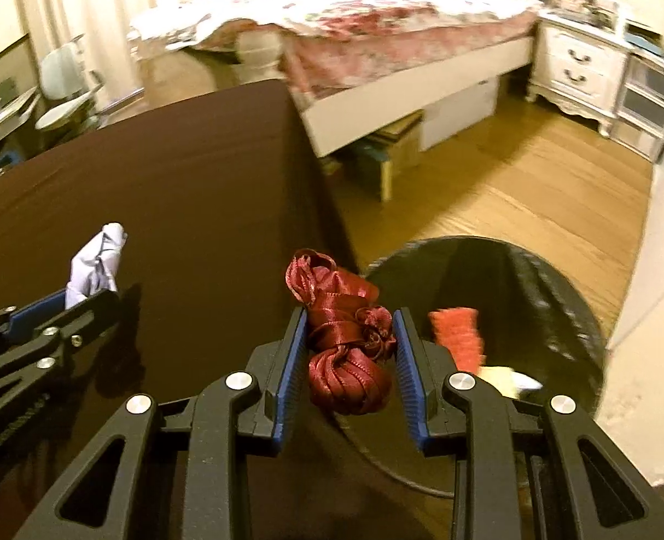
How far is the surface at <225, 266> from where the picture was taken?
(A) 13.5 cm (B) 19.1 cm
B
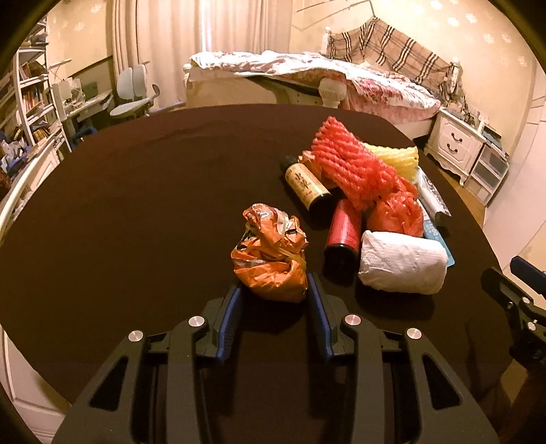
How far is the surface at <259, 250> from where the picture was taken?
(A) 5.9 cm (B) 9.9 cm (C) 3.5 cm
B
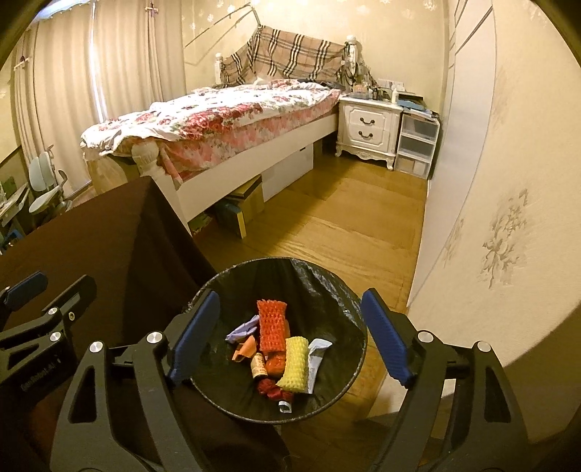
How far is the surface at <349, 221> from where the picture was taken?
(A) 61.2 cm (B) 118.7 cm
B
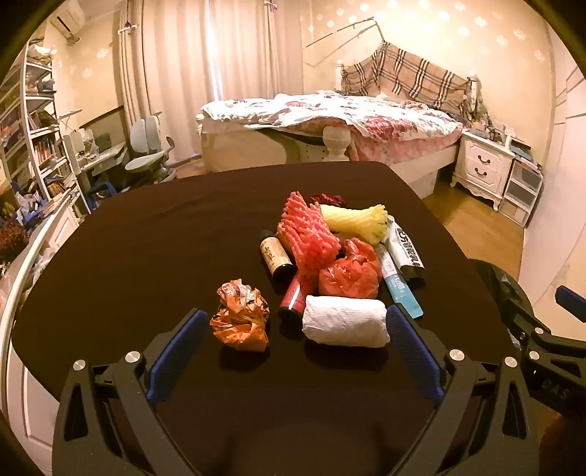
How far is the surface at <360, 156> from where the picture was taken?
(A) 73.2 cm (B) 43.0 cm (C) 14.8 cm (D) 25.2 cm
A
